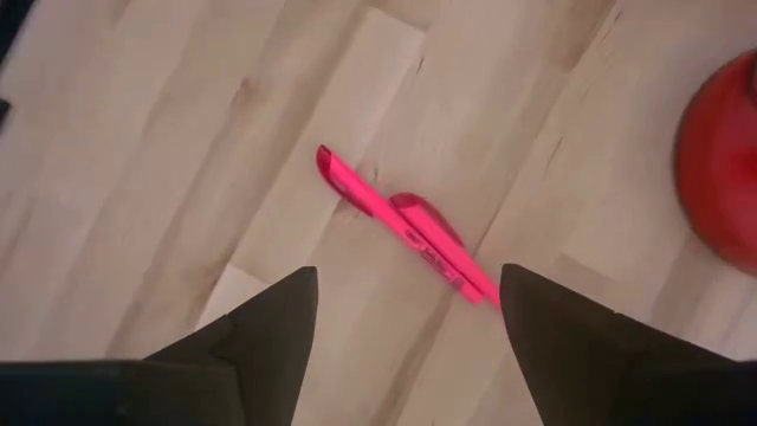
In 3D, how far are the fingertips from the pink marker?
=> 12.7 cm
